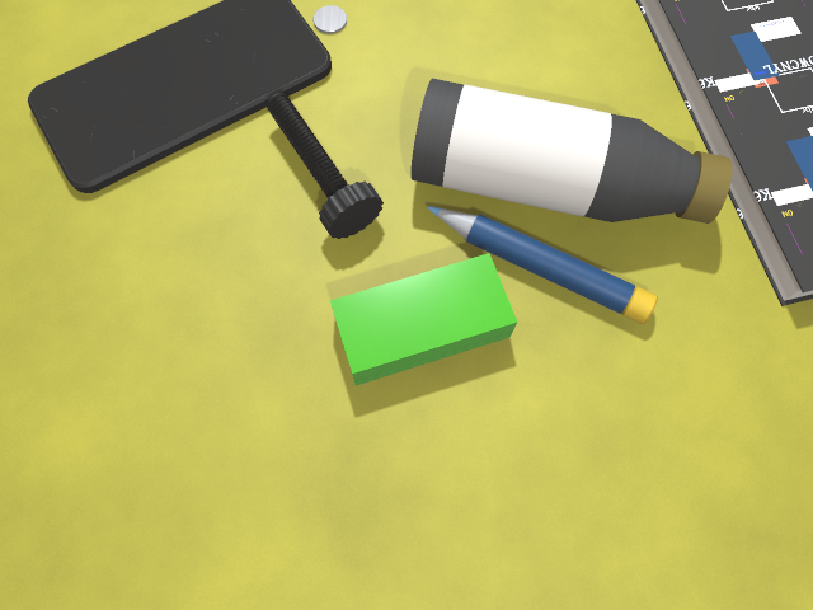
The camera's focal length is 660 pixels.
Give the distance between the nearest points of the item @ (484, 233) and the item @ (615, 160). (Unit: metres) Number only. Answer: 0.01
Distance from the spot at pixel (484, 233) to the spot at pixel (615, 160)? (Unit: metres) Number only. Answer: 0.06
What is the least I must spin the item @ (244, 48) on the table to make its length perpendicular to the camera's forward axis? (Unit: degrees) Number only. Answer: 32
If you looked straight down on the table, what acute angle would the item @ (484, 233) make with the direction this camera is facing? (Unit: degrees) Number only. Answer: 63
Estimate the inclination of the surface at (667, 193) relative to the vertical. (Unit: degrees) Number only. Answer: 33
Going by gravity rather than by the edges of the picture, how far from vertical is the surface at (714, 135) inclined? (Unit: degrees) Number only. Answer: 1
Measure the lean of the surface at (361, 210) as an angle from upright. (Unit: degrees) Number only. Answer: 0
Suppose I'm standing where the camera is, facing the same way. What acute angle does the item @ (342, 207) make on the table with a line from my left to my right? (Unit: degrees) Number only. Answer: 58
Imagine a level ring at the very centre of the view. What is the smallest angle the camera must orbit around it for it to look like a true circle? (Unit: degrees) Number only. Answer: 21
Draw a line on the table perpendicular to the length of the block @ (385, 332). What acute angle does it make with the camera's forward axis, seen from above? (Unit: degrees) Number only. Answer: 18
